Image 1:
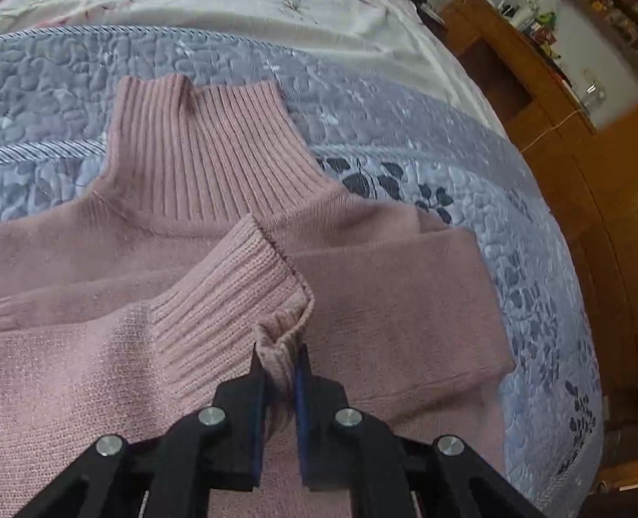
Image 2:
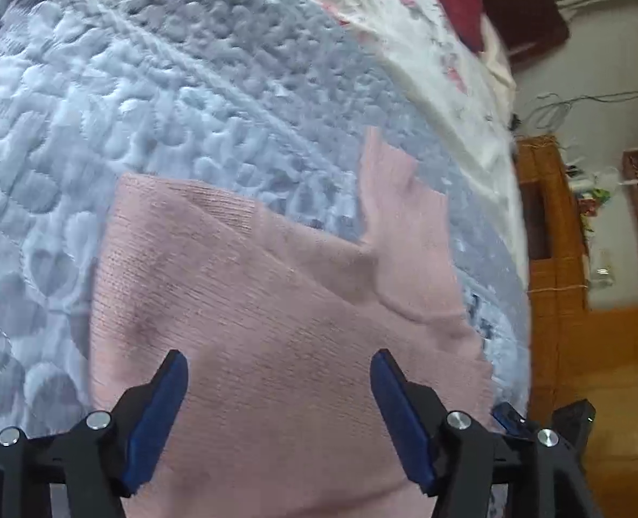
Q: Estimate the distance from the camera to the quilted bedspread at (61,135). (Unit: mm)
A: 99 millimeters
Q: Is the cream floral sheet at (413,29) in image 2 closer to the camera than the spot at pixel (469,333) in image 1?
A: No
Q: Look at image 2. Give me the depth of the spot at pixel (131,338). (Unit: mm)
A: 108 millimeters
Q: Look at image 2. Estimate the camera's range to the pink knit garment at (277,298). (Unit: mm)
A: 161 millimeters
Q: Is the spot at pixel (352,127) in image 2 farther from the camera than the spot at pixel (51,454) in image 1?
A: Yes
